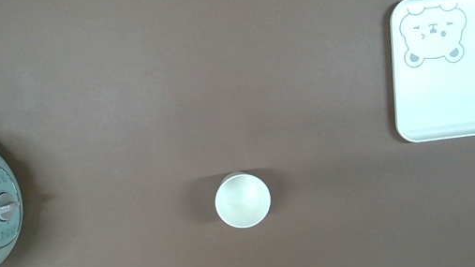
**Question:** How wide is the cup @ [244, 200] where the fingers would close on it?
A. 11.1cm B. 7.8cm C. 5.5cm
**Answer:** B.

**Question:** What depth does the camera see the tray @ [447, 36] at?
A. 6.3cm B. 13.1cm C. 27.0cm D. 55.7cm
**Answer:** D.

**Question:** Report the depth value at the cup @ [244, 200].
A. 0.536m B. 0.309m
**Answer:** A.

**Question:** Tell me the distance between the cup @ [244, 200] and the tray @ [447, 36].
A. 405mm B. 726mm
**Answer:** A.

